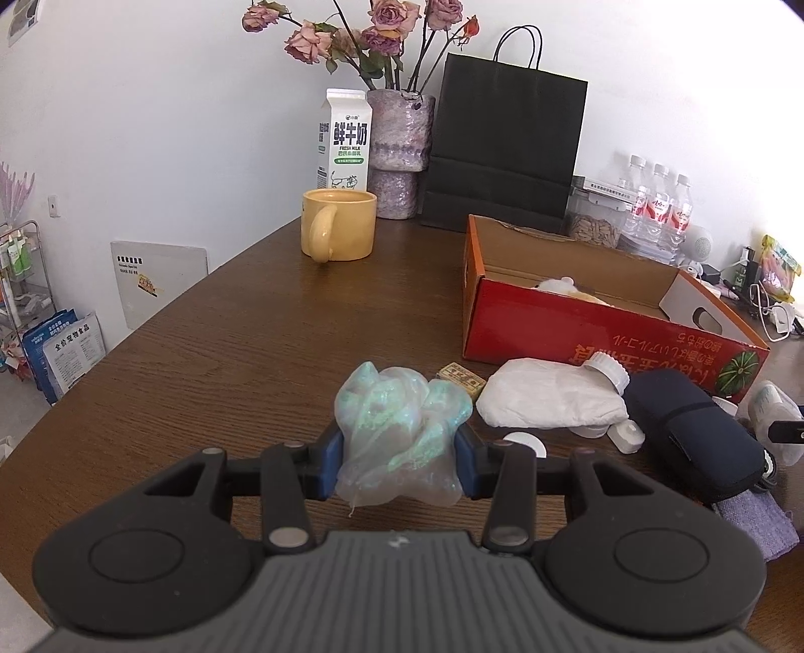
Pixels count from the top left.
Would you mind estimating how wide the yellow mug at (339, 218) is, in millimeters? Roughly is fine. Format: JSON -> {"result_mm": 92}
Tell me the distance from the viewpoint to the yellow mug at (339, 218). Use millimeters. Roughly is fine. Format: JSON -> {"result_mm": 428}
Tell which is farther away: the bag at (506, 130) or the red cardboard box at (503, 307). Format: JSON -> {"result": "bag"}
